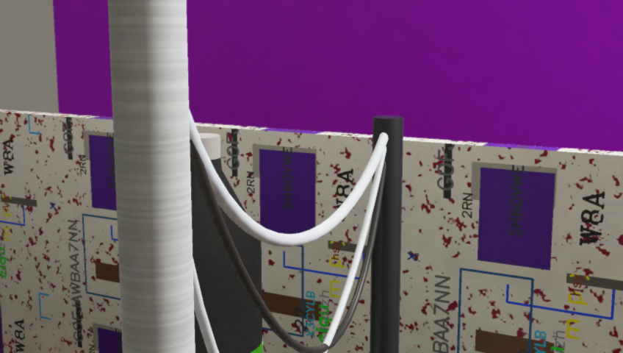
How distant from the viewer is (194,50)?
488.6 cm

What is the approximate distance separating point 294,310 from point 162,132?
0.602 m

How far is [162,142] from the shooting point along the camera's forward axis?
0.925ft

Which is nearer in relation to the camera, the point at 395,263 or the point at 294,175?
the point at 395,263

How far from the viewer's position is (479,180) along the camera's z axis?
0.745 m

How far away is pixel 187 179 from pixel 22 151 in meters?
0.790

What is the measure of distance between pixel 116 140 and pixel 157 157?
0.016 meters

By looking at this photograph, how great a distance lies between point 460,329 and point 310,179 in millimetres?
203

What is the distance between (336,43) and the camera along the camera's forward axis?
4231 mm

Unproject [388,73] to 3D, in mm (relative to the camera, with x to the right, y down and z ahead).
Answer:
(371, -499, 4058)

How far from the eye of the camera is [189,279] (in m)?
0.299

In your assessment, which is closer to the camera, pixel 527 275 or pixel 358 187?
pixel 358 187

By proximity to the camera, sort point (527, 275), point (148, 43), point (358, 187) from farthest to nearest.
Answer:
point (527, 275) → point (358, 187) → point (148, 43)

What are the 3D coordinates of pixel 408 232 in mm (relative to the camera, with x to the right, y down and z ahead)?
(91, 53, 787)

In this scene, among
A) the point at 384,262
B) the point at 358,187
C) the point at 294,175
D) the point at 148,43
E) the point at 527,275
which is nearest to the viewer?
the point at 148,43

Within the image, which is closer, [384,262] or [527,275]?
[384,262]

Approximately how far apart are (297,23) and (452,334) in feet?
12.194

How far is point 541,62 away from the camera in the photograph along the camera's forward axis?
3563 mm

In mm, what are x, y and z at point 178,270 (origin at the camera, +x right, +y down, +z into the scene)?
(-46, 33, 293)

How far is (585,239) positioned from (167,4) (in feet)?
1.723

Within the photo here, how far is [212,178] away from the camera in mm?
331

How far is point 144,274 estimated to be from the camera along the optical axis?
0.948 feet

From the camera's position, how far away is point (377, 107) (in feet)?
13.538
